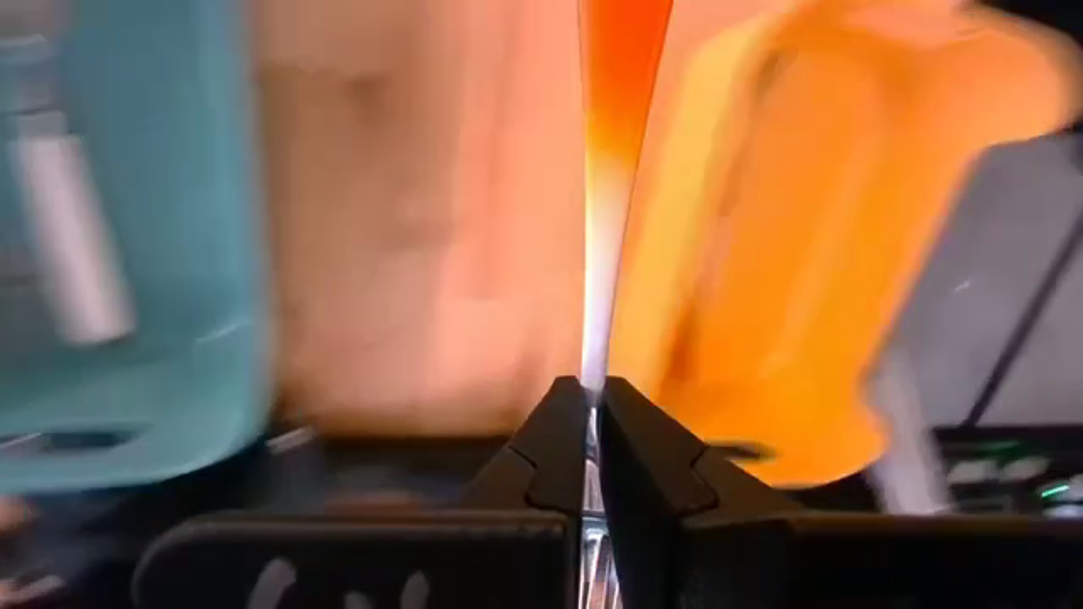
Looking at this picture, how long is the white handle (centimeters)? A rough figure will do. Answer in a sentence.

The maximum extent of the white handle is roughly 8 cm.

Depth estimate for the white handle, please. (Unit: centimeters) A rough figure will do. Answer in a sentence.

The estimated depth of the white handle from the camera is 22 cm.

